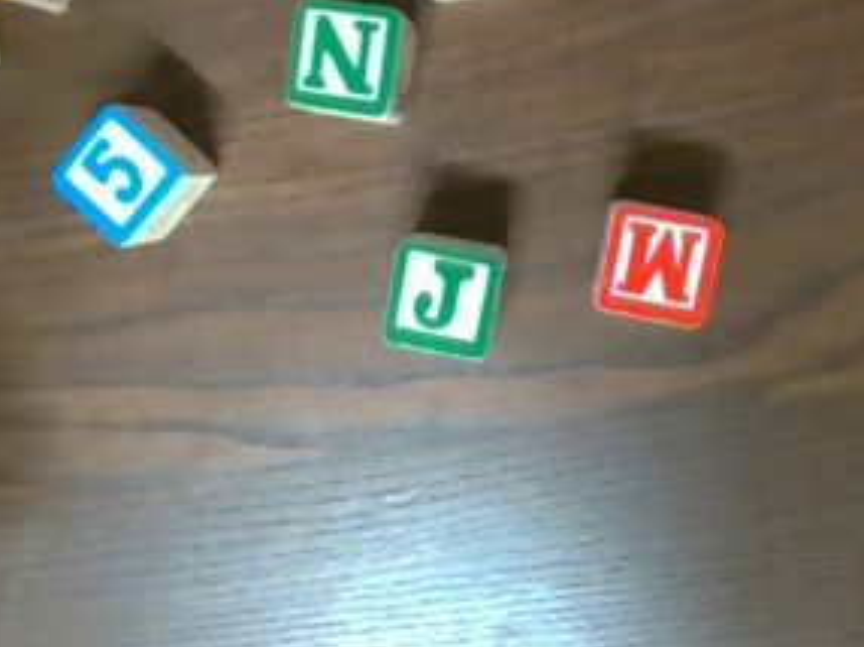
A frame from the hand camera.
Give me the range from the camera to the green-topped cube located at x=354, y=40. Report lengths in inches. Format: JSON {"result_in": 10.5}
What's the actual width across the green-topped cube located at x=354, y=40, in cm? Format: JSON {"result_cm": 3.3}
